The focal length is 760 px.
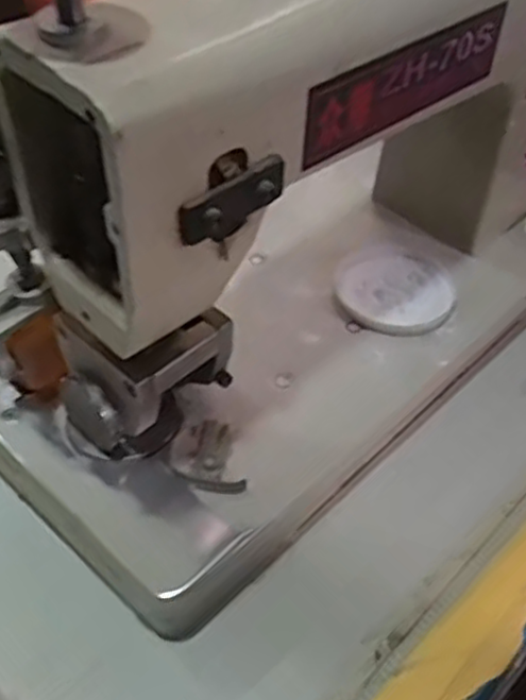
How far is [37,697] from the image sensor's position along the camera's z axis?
0.416 meters

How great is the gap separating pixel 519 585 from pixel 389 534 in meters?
0.089

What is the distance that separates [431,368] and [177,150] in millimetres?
280

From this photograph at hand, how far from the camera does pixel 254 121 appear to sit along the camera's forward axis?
34.9 cm

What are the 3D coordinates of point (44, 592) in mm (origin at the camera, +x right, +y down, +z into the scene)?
(-131, 146, 462)

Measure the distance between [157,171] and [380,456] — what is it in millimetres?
297

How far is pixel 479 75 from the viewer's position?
1.483ft

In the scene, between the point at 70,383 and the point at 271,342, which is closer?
the point at 70,383

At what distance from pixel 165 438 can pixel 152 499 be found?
0.045 meters

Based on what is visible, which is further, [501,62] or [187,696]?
[501,62]

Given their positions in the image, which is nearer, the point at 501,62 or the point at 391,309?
the point at 501,62

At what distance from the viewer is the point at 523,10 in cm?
46.1

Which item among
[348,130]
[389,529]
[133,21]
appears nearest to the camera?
[133,21]

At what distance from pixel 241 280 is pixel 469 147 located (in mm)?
197

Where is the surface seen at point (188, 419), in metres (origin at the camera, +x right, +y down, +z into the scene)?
(-0.047, 0.044, 0.488)

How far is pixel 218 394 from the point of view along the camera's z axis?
0.499 meters

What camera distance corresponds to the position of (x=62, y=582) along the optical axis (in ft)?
1.526

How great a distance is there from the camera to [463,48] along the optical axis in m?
0.427

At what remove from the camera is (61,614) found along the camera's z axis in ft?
1.483

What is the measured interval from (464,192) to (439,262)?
0.057 meters

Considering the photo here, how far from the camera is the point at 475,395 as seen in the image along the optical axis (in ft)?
1.853

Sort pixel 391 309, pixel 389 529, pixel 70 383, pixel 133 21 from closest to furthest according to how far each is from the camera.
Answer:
pixel 133 21 → pixel 70 383 → pixel 389 529 → pixel 391 309

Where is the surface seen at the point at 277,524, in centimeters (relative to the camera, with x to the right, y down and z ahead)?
(0.9, 10.7, 46.3)
